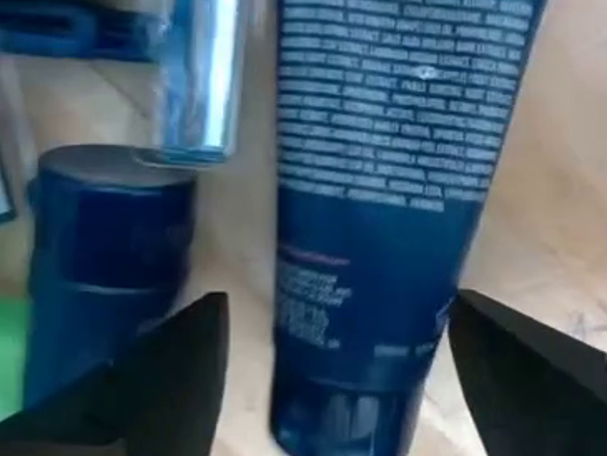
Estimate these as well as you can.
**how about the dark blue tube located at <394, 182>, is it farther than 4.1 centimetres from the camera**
yes

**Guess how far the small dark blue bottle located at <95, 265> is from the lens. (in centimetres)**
about 9.2 centimetres

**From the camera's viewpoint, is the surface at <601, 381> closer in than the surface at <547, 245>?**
yes

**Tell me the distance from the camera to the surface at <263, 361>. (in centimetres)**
about 12.3 centimetres

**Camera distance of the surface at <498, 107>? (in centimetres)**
about 8.2 centimetres

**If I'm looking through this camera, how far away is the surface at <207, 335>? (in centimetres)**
about 8.7 centimetres

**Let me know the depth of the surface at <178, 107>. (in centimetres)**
about 8.6 centimetres

